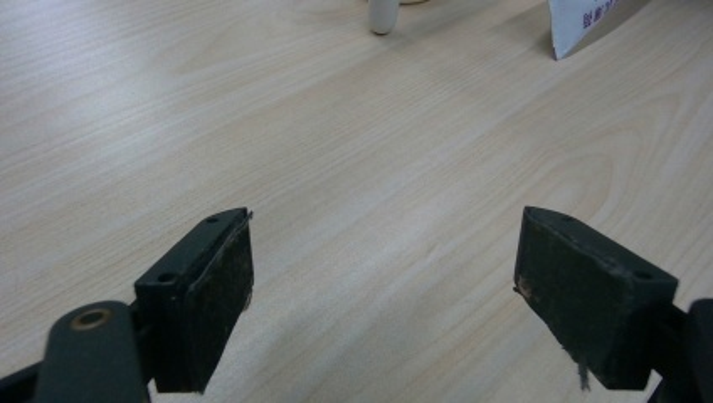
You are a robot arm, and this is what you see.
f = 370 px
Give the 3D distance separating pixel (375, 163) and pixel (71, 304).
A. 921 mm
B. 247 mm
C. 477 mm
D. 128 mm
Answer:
D.
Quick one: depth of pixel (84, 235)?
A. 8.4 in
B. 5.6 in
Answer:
B.
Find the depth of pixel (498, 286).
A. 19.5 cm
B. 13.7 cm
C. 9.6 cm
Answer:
B.
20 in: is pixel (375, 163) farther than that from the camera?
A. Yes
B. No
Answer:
B.
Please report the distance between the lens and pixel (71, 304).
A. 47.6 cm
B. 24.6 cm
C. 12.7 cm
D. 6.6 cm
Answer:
C.
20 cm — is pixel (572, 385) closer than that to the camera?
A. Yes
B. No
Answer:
A.
